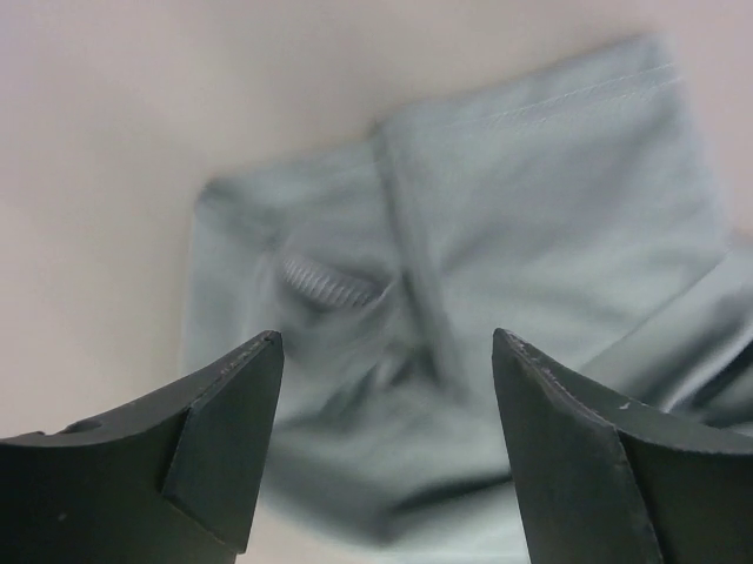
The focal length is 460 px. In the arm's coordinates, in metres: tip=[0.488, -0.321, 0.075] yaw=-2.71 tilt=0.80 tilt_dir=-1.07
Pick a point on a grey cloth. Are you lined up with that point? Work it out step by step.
Grey cloth: at (542, 206)
Going straight down, the gripper lands at: (395, 319)
Offset right in the image ≈ 0.060 m
Offset up in the image ≈ 0.046 m
Image right, in the arm's axes = (cos(yaw), sin(yaw)) = (cos(-2.71), sin(-2.71)) = (-0.908, -0.418)
Image up, in the arm's axes = (-sin(yaw), cos(yaw)) = (0.418, -0.908)
Move = offset right * image right + offset up * image up = 0.060 * (-0.908, -0.418) + 0.046 * (0.418, -0.908) = (-0.035, -0.067) m
Goal = tip + move = (0.488, -0.321) + (-0.035, -0.067) = (0.453, -0.388) m
Distance to move = sqrt((-0.035)^2 + (-0.067)^2) = 0.076 m
Lined up (within 0.02 m)? 0.076 >= 0.02, so no
